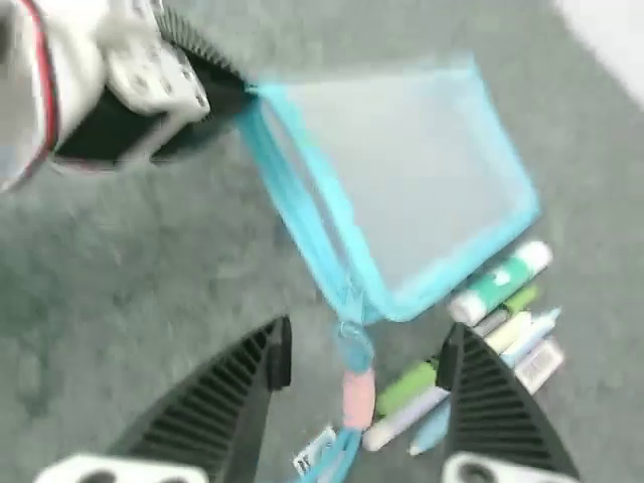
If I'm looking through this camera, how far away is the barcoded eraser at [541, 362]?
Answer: 29.4 cm.
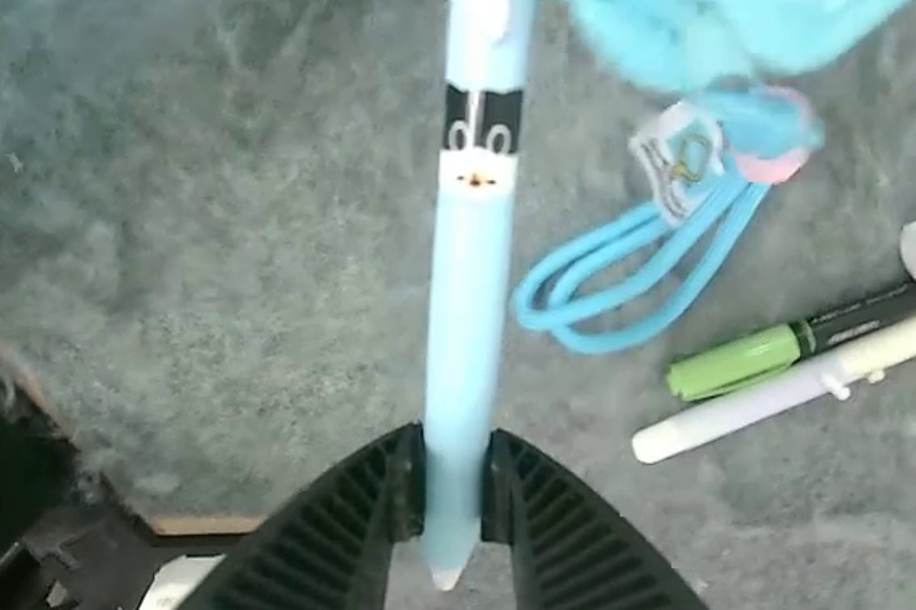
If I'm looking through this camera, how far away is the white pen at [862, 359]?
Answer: 22.9 cm.
